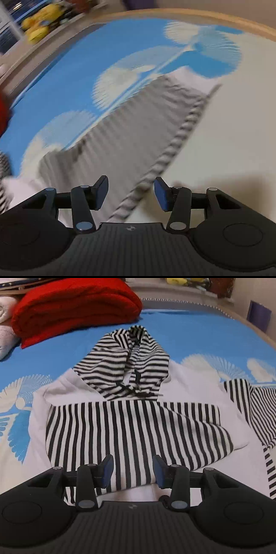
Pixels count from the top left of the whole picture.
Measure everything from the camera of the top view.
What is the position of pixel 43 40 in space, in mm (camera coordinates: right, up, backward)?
(-627, 667, -786)

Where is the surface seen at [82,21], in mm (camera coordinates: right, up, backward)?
(-385, 839, -867)

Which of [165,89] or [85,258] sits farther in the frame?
[165,89]

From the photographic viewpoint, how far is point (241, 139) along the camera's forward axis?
209 millimetres

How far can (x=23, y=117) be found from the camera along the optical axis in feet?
1.660

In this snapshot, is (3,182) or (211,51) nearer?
(3,182)

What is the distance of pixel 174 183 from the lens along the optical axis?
20.9cm

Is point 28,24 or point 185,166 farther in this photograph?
point 28,24

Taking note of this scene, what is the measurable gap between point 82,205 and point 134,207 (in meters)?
0.148

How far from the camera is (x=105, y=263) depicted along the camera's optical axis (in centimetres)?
3.7

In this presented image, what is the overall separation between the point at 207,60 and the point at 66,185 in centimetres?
42.0

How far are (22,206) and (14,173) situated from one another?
1.307ft

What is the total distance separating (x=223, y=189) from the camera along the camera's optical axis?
7.10 inches

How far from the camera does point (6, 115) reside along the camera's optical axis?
1.785ft

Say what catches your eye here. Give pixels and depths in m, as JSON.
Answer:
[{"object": "wooden bed rail", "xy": [228, 23], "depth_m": 0.387}]

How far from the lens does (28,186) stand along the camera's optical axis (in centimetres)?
28.7

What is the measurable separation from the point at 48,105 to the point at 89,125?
0.244m

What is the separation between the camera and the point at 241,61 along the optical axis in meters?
0.300
